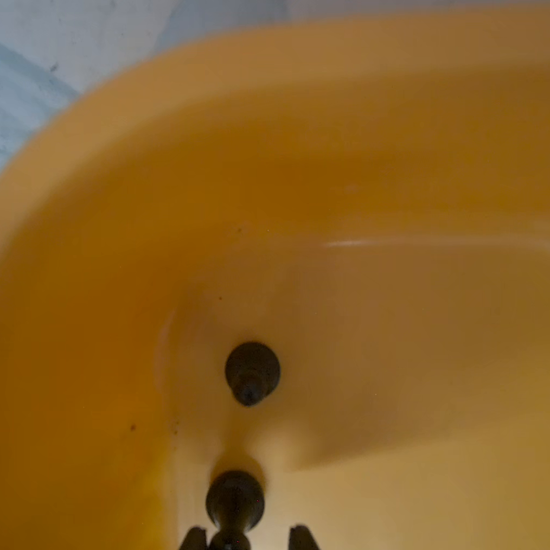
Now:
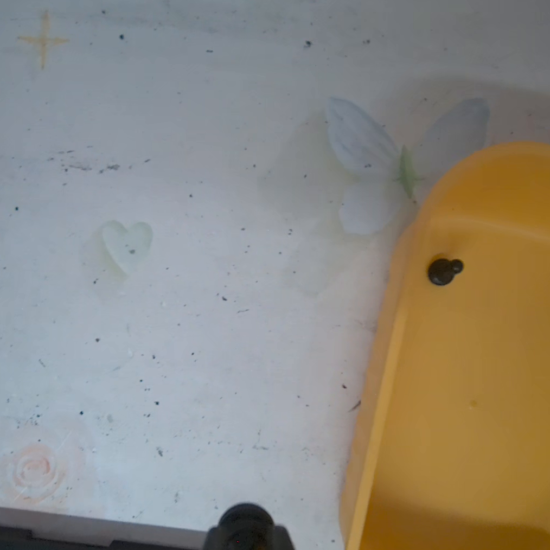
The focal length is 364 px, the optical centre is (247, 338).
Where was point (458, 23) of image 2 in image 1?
out of view
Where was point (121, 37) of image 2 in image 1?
out of view
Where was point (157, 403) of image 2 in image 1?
out of view
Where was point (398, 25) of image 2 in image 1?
out of view
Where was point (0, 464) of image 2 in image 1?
out of view
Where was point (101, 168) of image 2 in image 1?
out of view
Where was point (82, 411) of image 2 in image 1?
out of view
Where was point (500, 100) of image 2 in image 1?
out of view
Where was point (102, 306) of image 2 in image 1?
out of view
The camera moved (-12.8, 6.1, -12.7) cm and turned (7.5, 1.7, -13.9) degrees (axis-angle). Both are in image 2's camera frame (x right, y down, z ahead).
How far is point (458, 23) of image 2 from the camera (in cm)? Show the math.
In image 1: out of view, so can't triangulate
Depth by eye: about 23.4 cm
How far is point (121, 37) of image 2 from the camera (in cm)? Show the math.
In image 1: out of view, so can't triangulate
Depth by eye: about 24.0 cm
